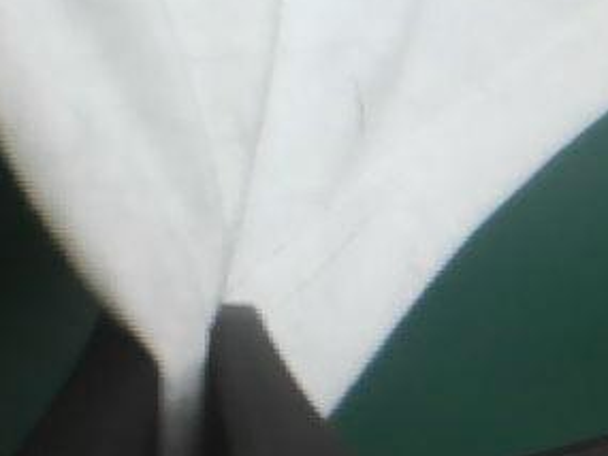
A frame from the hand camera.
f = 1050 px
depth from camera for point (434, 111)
Roughly 0.23 meters from the viewpoint.
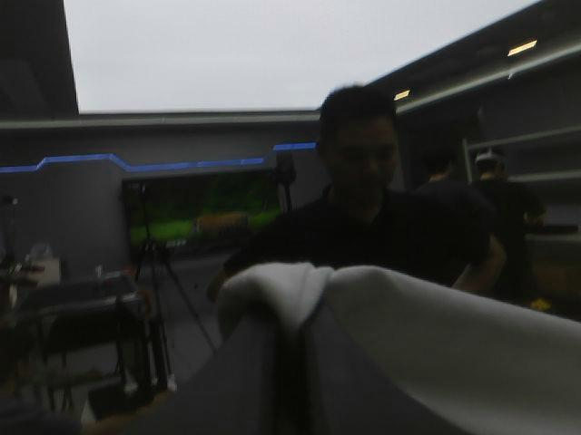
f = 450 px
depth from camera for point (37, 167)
Roughly 3.28 meters from the viewpoint.
